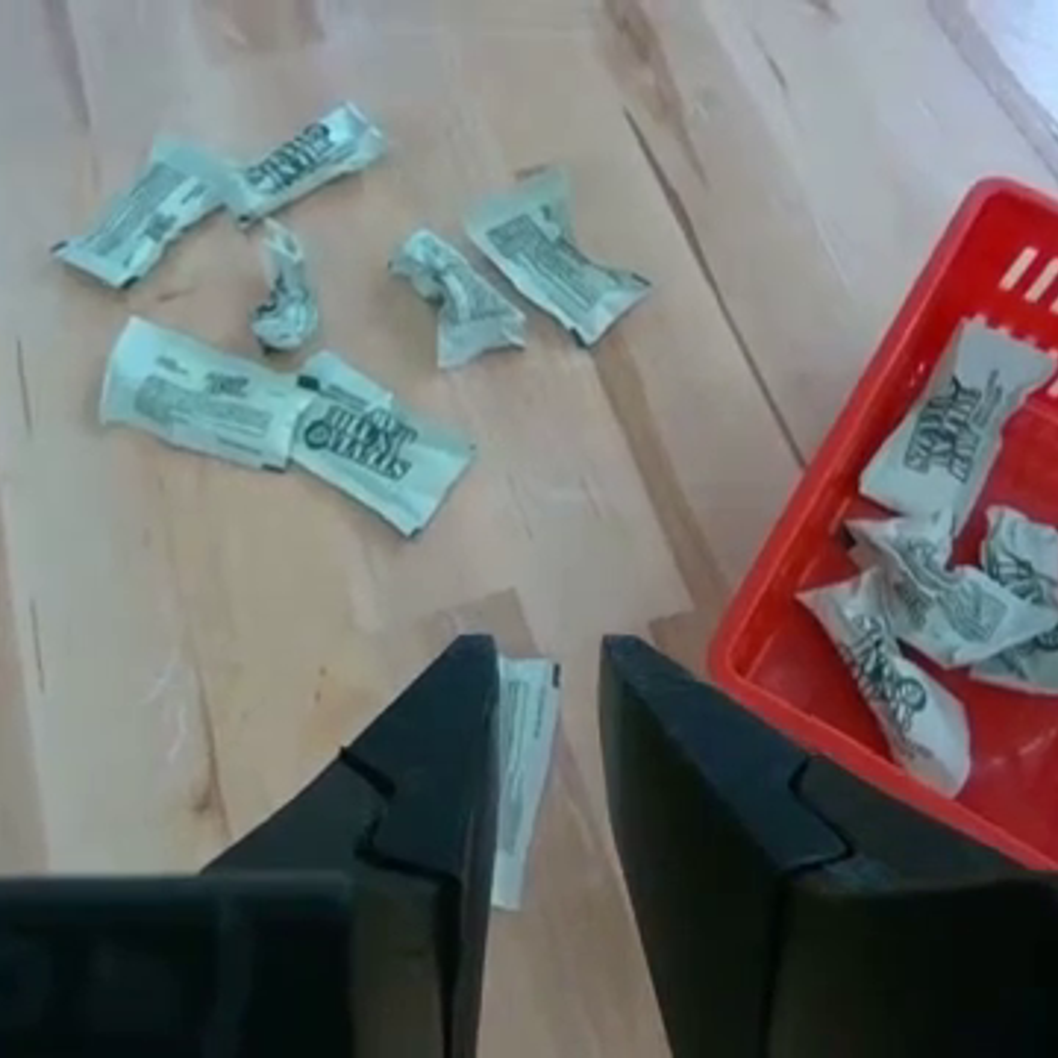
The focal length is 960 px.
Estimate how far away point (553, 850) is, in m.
0.233
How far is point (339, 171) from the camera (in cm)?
31.1
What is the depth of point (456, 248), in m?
0.301
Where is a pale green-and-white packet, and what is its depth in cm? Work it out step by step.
Position in the image: (395, 456)
Opposite edges: (339, 487), (395, 401)
Apparent size = √((395 - 339)² + (487 - 401)²) = 103 px
Actual size ≈ 3.0 cm
Distance = focal length · actual size / apparent size = 960 · 3.0 / 103 = 28.0 cm
